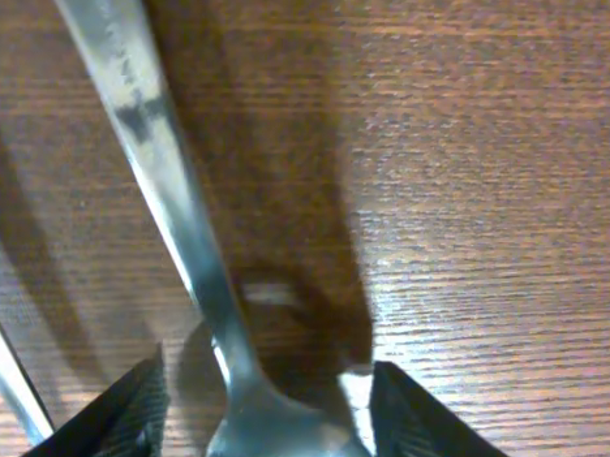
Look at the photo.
Q1. please estimate depth for the point at (498,270)
A: 50 mm
B: 72 mm
C: 104 mm
D: 35 mm
A1. C

Q2. From the point at (306,389), how far is the metal spoon handle seen at (158,162)?
A: 64 mm
B: 40 mm
C: 100 mm
A2. A

Q3. From where this photo was taken, how far away is the point at (253,336)?
A: 32 mm
B: 18 mm
C: 97 mm
D: 56 mm
A3. C

Q4. From this vantage point, how far off is the metal spoon handle seen at (158,162)?
A: 32 mm
B: 81 mm
C: 20 mm
D: 51 mm
A4. B

Q5. What's the camera depth reading for the point at (306,389)?
A: 186 mm
B: 103 mm
A5. B

